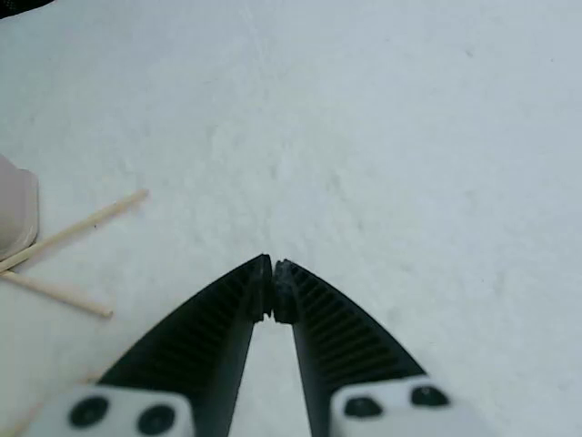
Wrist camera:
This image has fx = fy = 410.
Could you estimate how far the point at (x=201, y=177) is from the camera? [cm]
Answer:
28.1 centimetres
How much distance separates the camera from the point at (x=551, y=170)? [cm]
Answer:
25.6 centimetres
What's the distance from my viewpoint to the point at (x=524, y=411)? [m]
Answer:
0.198 metres
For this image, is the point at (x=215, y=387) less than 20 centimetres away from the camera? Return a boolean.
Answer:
True
